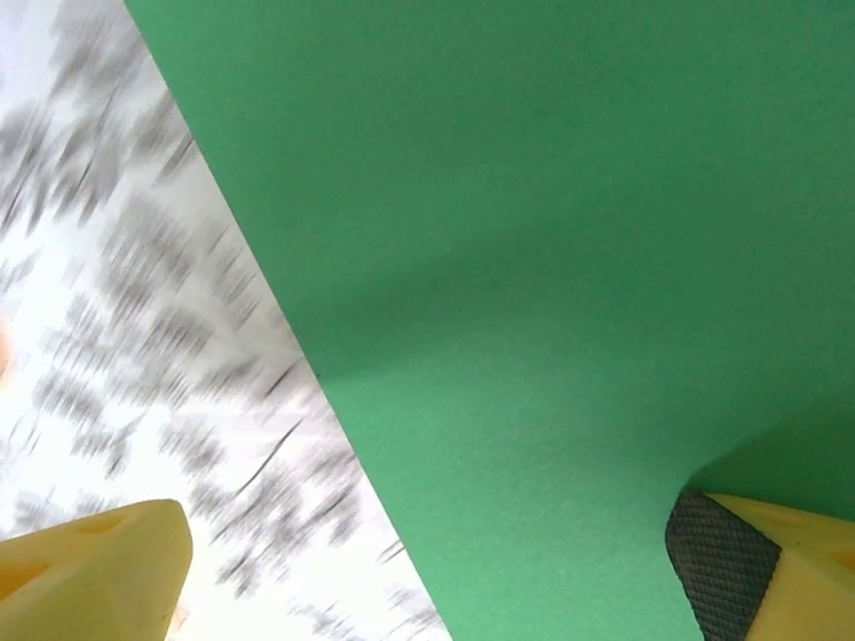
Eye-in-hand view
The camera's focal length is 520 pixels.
Seen from the camera, does the green paper at (x=551, y=230) appear closer or farther than the cloth at (x=158, y=379)?
Closer.
which way does the cloth at (x=158, y=379) need to move to get to the green paper at (x=551, y=230)? left or right?
Right.
Considering only down and up in the image, which one backs the gripper off from the green paper at (x=551, y=230)?
Down.
Which direction on screen, down or up, brings the green paper at (x=551, y=230) to the cloth at (x=158, y=379)?
Down.
